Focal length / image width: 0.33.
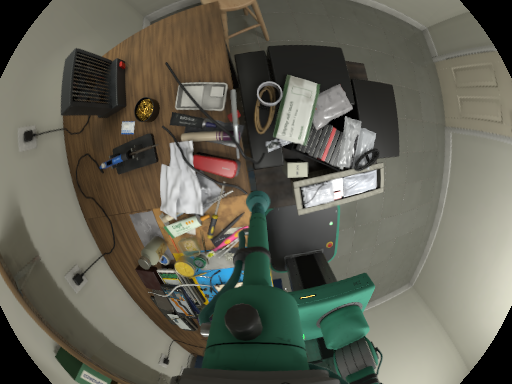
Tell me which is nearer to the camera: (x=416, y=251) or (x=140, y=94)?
(x=140, y=94)

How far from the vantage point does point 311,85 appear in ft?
1.268

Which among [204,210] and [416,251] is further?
[416,251]

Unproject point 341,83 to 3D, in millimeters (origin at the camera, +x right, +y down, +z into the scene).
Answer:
(263, -334, 397)

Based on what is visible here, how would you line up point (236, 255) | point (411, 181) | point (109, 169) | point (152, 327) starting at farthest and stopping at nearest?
point (411, 181)
point (152, 327)
point (109, 169)
point (236, 255)

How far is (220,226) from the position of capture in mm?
414

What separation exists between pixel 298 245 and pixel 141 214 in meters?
0.895

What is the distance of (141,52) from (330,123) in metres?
0.708

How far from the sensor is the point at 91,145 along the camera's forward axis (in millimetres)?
337

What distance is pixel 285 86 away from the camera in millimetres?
399

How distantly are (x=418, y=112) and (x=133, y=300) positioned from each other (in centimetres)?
253.9

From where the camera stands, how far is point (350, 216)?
48.85 inches

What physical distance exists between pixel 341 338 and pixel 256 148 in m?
0.626

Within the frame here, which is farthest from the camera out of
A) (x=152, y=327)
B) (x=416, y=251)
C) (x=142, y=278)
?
(x=416, y=251)

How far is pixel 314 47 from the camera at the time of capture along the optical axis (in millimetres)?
361

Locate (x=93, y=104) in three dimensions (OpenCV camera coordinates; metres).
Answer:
(-0.359, -0.193, 0.210)

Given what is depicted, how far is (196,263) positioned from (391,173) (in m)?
1.549

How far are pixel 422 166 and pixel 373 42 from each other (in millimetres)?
1257

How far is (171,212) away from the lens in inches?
14.66

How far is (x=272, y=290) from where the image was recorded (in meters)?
0.067

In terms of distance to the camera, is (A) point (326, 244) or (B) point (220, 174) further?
(A) point (326, 244)

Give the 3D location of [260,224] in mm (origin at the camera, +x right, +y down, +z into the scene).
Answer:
(4, 30, 152)

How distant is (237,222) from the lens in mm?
410
